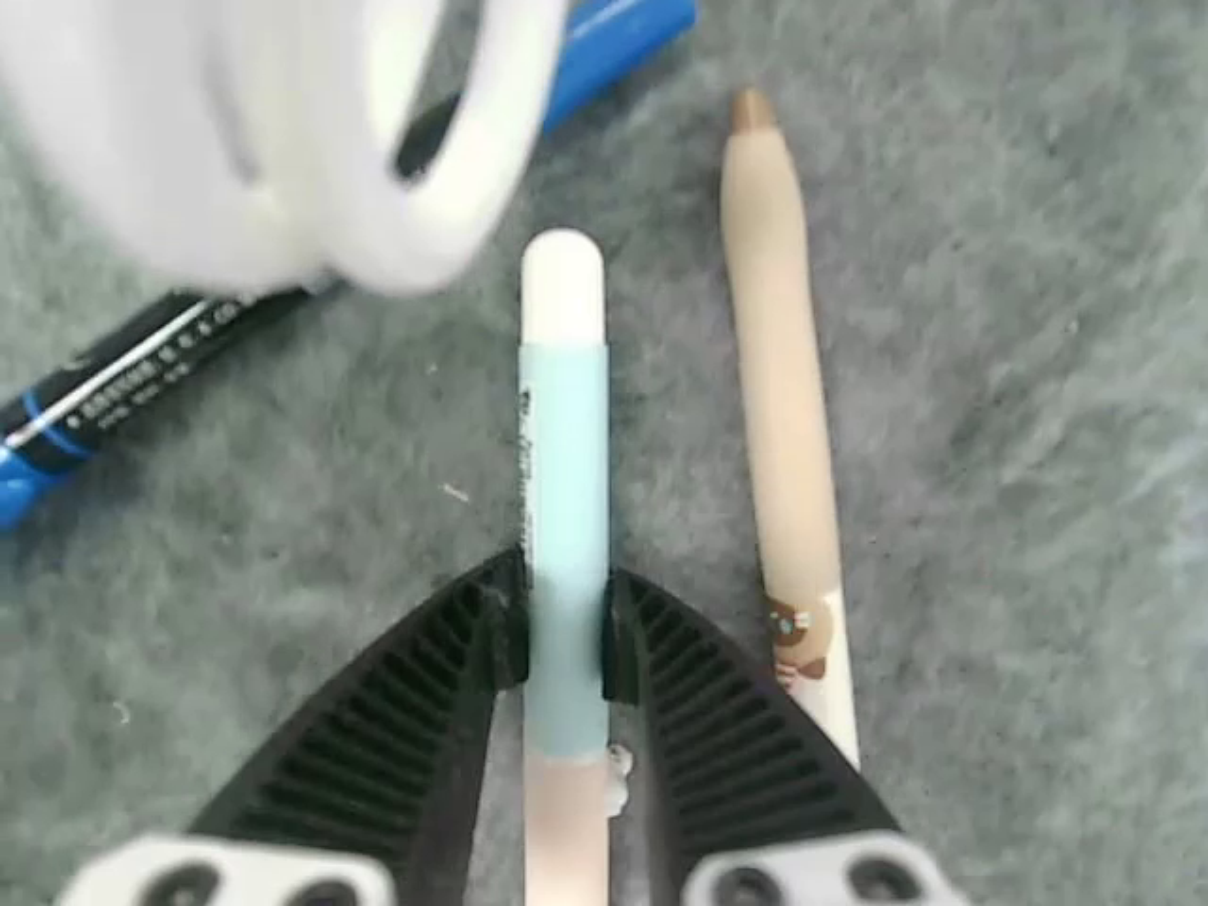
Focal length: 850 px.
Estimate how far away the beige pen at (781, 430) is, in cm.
11.7
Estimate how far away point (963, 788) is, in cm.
13.2
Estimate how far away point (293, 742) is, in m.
0.089
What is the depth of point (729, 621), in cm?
12.6
